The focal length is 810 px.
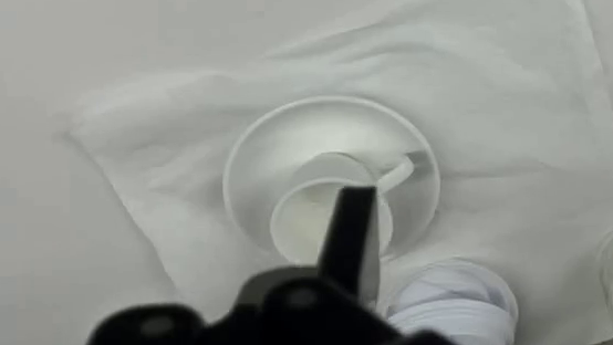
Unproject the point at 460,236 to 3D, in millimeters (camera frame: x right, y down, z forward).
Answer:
(95, 40, 498)

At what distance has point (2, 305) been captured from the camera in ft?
1.75

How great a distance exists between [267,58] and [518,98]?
141mm

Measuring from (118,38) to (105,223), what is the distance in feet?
0.39

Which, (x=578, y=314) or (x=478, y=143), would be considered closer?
(x=478, y=143)

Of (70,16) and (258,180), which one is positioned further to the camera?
(258,180)

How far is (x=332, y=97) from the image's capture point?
0.45 m

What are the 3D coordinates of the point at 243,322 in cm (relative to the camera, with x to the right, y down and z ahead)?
(-0.9, 2.2, 12.3)

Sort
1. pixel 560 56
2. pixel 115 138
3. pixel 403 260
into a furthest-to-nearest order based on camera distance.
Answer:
pixel 403 260, pixel 115 138, pixel 560 56

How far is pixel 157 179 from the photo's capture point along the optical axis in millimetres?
482

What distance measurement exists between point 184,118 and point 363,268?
339mm

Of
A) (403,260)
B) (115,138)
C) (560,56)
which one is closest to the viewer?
(560,56)

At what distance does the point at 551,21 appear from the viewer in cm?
42.0

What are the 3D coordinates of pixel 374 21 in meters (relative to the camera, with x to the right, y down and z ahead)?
(0.036, -0.080, 0.426)

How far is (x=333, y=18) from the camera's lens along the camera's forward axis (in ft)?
1.40

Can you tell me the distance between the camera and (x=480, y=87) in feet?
1.46

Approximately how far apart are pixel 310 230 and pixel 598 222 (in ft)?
0.58

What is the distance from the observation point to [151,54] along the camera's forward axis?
1.449 ft

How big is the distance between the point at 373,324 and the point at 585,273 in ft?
1.43

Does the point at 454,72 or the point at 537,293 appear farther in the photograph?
the point at 537,293

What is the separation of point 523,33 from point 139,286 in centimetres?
27.7

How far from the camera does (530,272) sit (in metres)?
0.51

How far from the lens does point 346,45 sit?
0.43m
